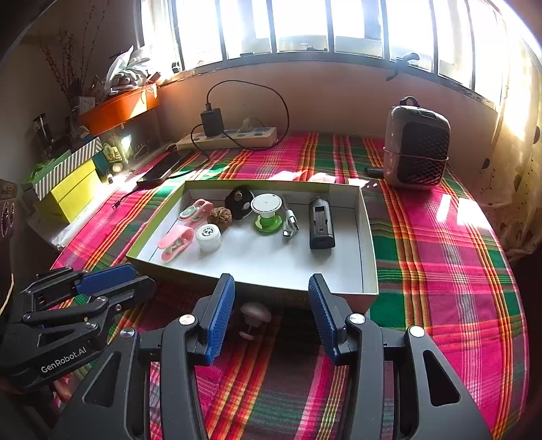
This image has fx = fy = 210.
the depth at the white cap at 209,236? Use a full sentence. In camera coordinates, the white cap at 209,236 has a depth of 21.4 cm.
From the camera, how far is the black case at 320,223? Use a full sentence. The distance from the camera to the black case at 320,223 is 21.1 cm.
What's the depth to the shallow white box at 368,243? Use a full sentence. The image puts the shallow white box at 368,243 at a depth of 17.9 cm.
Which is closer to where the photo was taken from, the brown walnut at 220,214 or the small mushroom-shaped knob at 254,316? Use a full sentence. Of the brown walnut at 220,214 and the small mushroom-shaped knob at 254,316, nearest the camera position is the small mushroom-shaped knob.
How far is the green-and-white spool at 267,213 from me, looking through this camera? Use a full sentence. From where the picture was taken, the green-and-white spool at 267,213 is about 21.6 cm away.
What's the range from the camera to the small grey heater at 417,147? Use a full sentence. From the viewpoint of this photo, the small grey heater at 417,147 is 22.4 cm away.
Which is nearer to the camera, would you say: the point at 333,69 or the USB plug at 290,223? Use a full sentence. Out of the point at 333,69 and the USB plug at 290,223, closest to the camera is the USB plug at 290,223.
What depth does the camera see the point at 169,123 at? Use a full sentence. The z-distance from the camera to the point at 169,123 is 55.7 cm.
